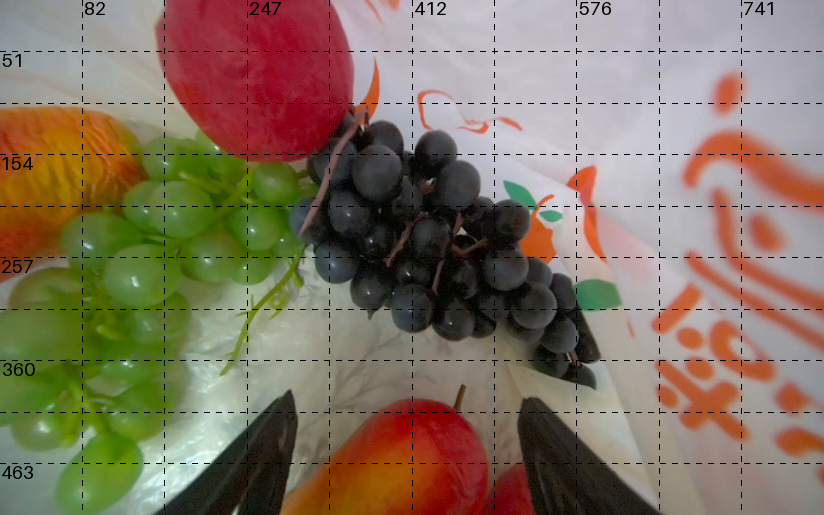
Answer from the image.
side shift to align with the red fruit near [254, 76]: Left by 0.04 m.
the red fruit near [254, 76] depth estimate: 0.08 m.
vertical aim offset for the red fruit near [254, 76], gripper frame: Up by 0.09 m.
